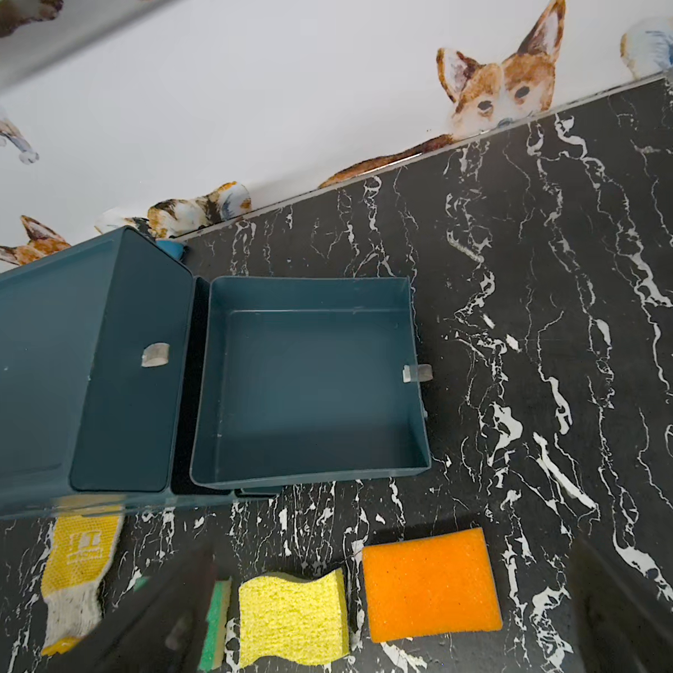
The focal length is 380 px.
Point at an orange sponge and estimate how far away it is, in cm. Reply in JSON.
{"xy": [428, 578], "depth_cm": 33.2}
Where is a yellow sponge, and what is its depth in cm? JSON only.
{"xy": [293, 613], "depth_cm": 35.5}
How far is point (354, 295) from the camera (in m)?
0.42
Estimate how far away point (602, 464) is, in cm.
33.8
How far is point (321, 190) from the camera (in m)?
0.58
